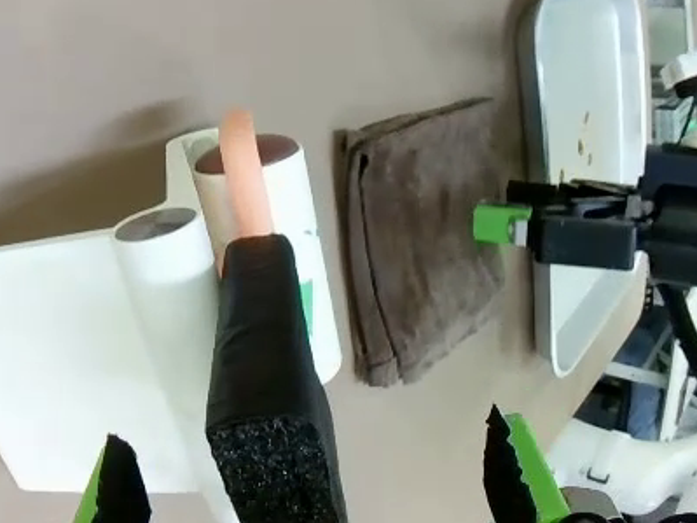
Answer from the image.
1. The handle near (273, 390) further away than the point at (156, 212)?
no
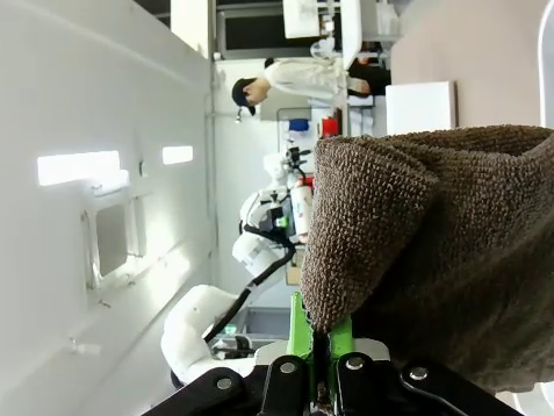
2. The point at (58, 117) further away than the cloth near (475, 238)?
yes
